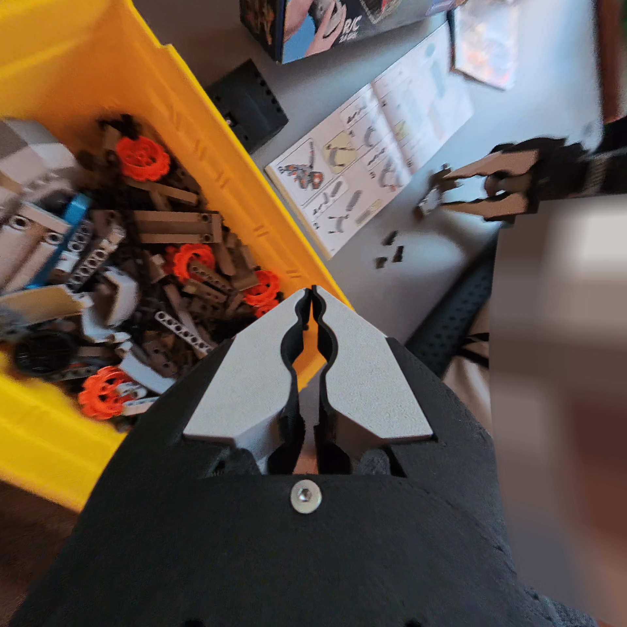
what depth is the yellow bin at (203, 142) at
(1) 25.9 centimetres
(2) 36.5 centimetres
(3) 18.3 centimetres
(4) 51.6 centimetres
3

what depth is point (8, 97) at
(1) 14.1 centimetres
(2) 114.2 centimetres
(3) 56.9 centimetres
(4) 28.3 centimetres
1

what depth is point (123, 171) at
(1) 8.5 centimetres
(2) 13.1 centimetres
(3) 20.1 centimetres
3

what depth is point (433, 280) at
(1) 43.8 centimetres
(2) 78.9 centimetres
1

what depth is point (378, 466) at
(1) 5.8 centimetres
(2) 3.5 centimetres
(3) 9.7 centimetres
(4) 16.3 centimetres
1

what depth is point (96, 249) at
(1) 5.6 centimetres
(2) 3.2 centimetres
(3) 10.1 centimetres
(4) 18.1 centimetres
4

